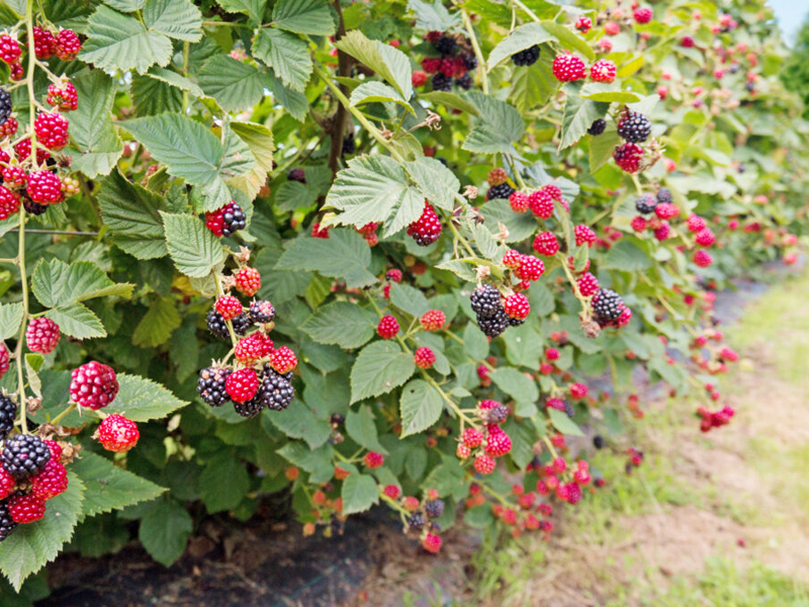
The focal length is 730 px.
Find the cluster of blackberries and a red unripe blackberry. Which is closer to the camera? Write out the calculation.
Cluster of blackberries: at (450, 61), depth ≈ 54.0 cm
Red unripe blackberry: at (93, 385), depth ≈ 31.2 cm
Comparison: 31.2 < 54.0
Answer: red unripe blackberry
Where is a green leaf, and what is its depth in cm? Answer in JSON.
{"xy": [192, 152], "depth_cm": 34.0}
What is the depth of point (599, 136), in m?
0.450
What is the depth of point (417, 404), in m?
0.468
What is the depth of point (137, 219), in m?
0.368
